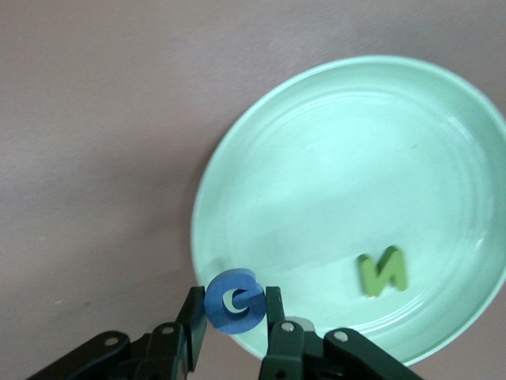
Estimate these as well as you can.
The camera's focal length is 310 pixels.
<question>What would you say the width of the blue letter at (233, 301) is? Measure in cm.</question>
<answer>Something like 3.0 cm.</answer>
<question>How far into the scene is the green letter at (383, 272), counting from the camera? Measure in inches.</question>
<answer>Close to 8.0 in.</answer>
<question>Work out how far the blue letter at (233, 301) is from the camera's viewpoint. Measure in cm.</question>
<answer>Somewhere near 15.0 cm.</answer>
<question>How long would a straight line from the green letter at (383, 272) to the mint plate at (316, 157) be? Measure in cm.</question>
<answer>Straight line: 8.9 cm.</answer>
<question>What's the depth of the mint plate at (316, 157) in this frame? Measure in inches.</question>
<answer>7.4 in.</answer>
